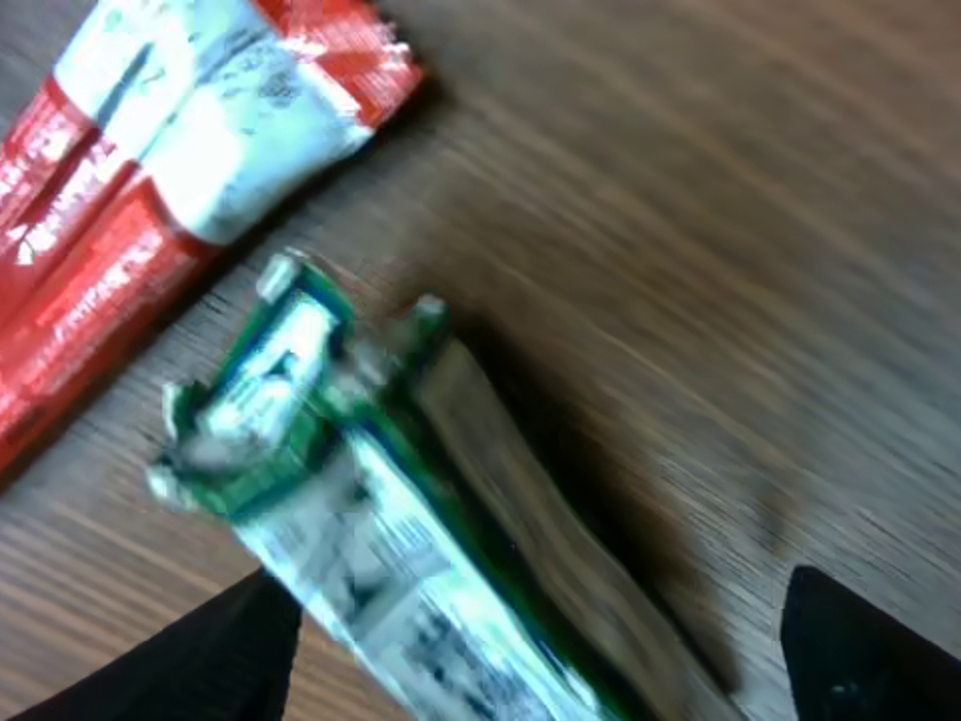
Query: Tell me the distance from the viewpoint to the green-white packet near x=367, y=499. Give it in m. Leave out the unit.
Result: 0.067
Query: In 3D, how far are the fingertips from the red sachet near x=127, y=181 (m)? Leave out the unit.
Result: 0.077
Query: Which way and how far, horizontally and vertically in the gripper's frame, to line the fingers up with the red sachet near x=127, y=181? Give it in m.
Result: 0.050 left; 0.058 up
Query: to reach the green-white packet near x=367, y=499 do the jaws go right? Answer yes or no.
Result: no
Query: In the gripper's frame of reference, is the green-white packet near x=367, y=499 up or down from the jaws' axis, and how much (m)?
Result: 0.030 up
